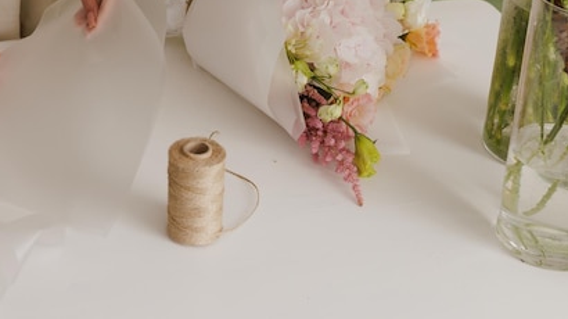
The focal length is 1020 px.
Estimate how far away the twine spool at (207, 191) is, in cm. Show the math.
Edges: (203, 136), (203, 246)
True size ≈ 11.8 cm
Apparent size = 246 - 136 = 110 px
Distance from the camera = focal length * true size / apparent size = 1020 * 11.8 / 110 = 109.4 cm
